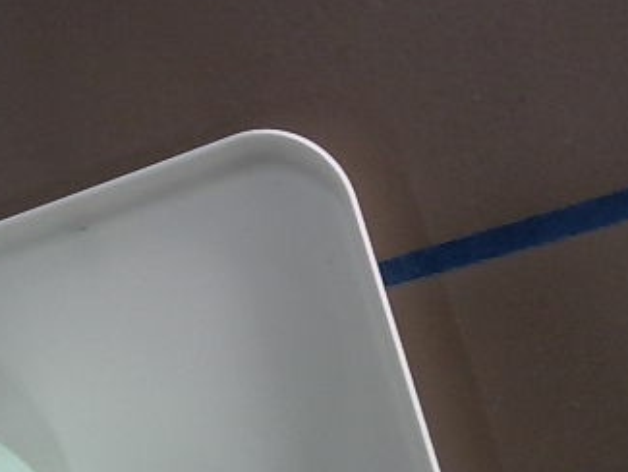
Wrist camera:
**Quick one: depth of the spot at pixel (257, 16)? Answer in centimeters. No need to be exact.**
32 cm

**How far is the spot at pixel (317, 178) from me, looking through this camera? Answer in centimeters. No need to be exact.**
31 cm

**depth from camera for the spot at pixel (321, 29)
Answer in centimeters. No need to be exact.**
32 cm

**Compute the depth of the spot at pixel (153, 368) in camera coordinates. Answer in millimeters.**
335 mm

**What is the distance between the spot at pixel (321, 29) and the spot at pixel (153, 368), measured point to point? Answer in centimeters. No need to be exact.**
14 cm

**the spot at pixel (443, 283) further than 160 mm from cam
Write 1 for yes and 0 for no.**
1

